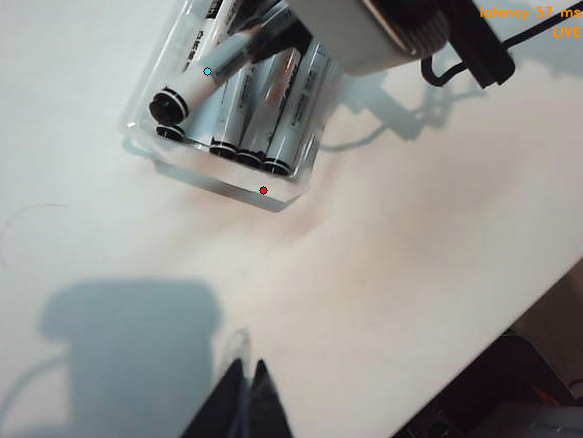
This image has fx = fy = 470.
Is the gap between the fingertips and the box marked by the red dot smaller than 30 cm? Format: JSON {"value": true}
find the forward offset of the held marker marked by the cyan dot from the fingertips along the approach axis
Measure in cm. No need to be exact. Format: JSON {"value_cm": 14}
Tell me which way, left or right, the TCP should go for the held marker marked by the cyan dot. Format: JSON {"value": "left"}
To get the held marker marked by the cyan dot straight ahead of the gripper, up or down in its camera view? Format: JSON {"value": "up"}
